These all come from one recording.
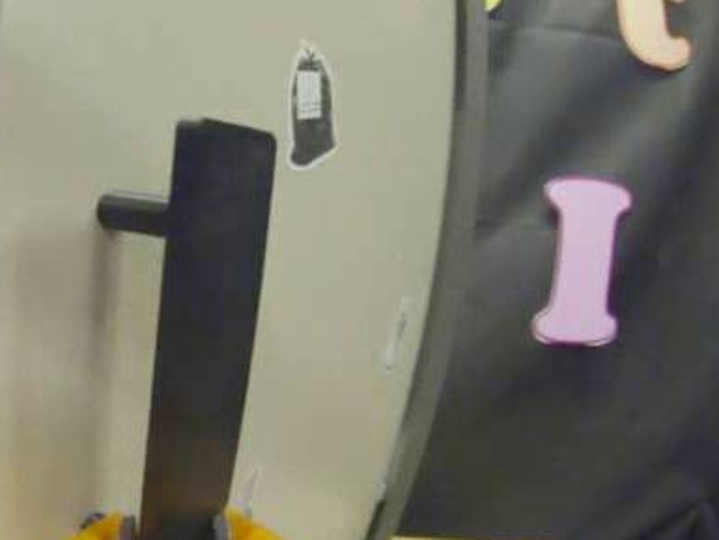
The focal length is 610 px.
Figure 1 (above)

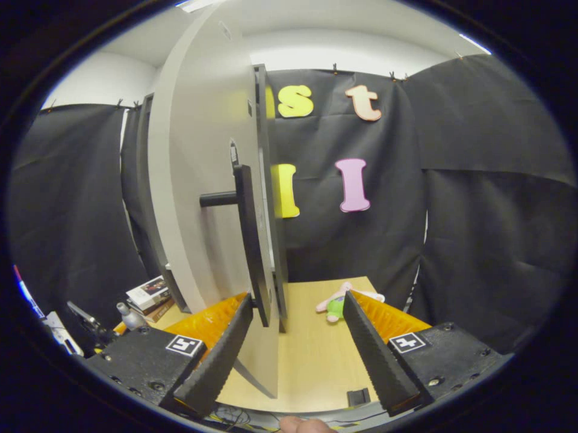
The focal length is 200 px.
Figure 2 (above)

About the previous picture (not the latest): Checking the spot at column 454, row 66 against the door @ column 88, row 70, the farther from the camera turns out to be the spot at column 454, row 66.
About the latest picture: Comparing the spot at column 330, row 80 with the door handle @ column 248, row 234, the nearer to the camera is the door handle @ column 248, row 234.
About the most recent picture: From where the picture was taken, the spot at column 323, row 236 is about 99.7 centimeters away.
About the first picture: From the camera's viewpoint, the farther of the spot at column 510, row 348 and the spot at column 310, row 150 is the spot at column 510, row 348.
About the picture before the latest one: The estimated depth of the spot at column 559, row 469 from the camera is 97.8 centimeters.
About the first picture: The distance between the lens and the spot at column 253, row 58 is 16.8 centimeters.
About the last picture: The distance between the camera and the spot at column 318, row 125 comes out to 89.9 centimeters.
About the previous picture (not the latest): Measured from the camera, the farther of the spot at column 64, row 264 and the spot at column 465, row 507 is the spot at column 465, row 507.
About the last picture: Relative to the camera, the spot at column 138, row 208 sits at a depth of 83.9 centimeters.
